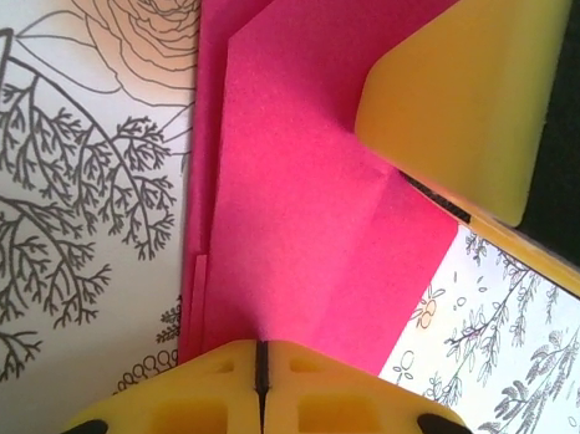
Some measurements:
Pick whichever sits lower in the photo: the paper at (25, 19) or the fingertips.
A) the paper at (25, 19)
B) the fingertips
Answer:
B
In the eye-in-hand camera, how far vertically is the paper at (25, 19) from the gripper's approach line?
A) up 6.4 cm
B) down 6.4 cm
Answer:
A
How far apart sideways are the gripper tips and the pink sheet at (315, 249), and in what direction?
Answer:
Right 1.2 cm.
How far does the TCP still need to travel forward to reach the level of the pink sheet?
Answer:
1.8 cm.
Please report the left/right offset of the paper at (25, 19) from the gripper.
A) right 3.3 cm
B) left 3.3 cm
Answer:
B
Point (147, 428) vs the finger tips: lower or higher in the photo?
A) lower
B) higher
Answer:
A
